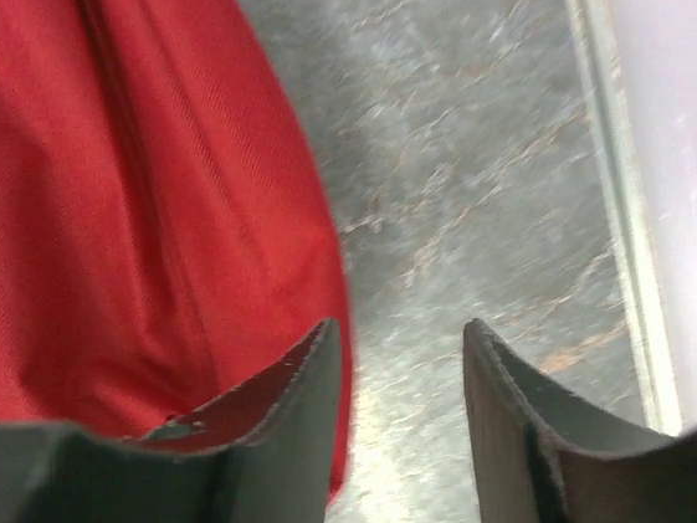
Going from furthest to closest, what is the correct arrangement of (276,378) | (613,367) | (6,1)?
(613,367), (6,1), (276,378)

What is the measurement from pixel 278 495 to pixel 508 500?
0.034 m

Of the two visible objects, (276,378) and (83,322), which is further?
(83,322)

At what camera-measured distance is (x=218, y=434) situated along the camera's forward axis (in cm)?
7.4

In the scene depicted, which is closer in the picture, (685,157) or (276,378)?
(276,378)

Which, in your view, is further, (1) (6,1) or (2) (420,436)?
(2) (420,436)

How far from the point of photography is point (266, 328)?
23.9 centimetres

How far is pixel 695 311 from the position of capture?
275 mm

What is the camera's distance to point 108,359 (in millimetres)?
240

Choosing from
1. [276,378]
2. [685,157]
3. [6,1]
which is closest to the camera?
[276,378]

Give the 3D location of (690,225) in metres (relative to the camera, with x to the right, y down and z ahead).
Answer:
(0.180, -0.019, 0.265)

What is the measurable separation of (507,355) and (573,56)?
223 mm

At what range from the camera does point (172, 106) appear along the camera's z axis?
0.726 feet

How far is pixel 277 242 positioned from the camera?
228 millimetres

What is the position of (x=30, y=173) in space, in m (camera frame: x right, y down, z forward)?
(-0.125, -0.035, 0.228)

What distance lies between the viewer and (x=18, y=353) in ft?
0.728

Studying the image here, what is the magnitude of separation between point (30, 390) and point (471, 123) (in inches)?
8.90

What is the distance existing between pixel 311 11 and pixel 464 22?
0.248 ft

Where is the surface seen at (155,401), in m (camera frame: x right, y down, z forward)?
(-0.083, 0.062, 0.244)

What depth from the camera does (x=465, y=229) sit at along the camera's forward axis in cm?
27.0

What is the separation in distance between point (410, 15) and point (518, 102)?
6.9cm

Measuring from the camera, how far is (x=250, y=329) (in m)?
0.241

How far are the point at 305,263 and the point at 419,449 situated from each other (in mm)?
118
